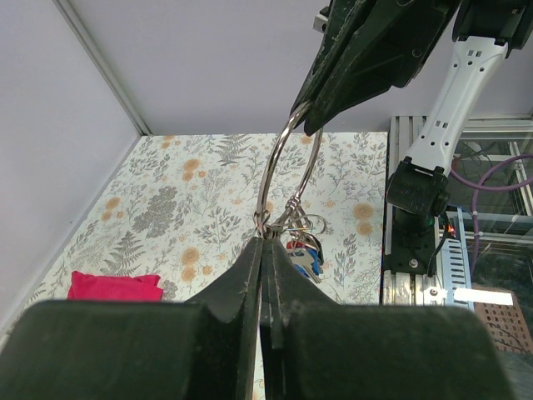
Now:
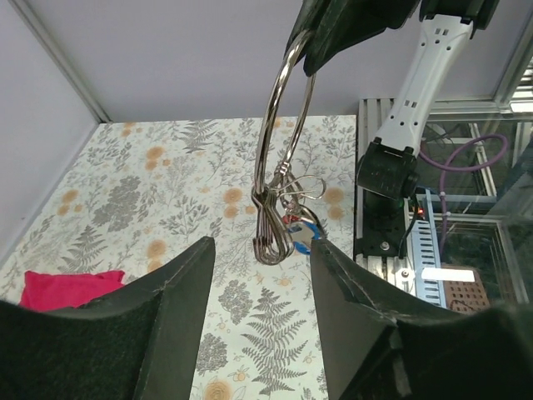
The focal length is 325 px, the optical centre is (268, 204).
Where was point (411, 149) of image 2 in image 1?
[442, 169]
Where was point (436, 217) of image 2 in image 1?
[468, 236]
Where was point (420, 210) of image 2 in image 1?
[451, 228]
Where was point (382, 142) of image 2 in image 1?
[412, 162]
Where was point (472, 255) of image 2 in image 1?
[506, 277]
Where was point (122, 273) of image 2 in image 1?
[157, 278]
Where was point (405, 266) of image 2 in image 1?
[434, 284]
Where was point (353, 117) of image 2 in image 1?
[385, 134]
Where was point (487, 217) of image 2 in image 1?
[526, 237]
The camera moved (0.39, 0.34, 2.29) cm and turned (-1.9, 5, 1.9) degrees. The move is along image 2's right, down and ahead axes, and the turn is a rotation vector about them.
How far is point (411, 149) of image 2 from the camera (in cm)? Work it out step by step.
In image 1: (442, 169)
Lens distortion: small
With the camera's turn undone = (442, 169) rotated by (1.9, -5, -1.9) degrees = (406, 155)
Disparity in y = 155 - 149 = 6 px, too small to triangulate
Depth by eye: about 45.4 cm
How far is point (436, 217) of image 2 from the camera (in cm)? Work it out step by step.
In image 1: (468, 236)
Lens distortion: small
With the camera's turn undone = (468, 236) rotated by (1.9, -5, -1.9) degrees = (431, 218)
Disparity in x = 431 - 436 = -5 px, too small to triangulate
Depth by eye: about 56.3 cm
